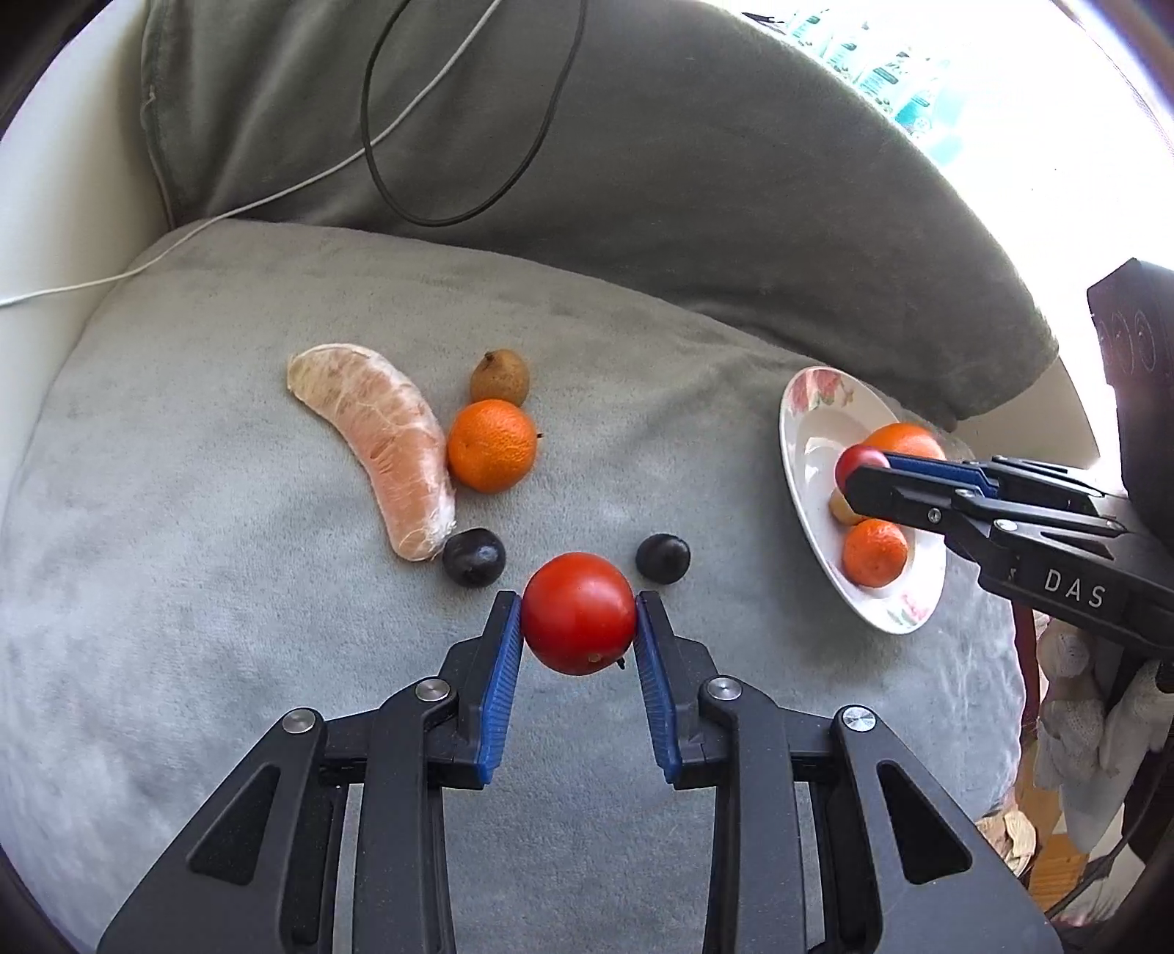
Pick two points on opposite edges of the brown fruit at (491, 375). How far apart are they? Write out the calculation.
Actual size ~ 2.6 cm
Endpoints: (471, 374), (530, 379)
Size in pixels = sqrt((530 - 471)**2 + (379 - 374)**2) = 59 px
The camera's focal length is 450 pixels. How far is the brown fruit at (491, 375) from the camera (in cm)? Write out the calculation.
Distance from the camera = focal length * actual size / size in pixels = 450 * 2.6 / 59 = 19.8 cm
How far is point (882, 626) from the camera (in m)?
0.193
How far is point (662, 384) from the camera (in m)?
0.243
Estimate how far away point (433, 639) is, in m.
0.157
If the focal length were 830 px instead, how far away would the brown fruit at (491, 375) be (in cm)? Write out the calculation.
Distance from the camera = focal length * actual size / size in pixels = 830 * 2.6 / 59 = 36.6 cm
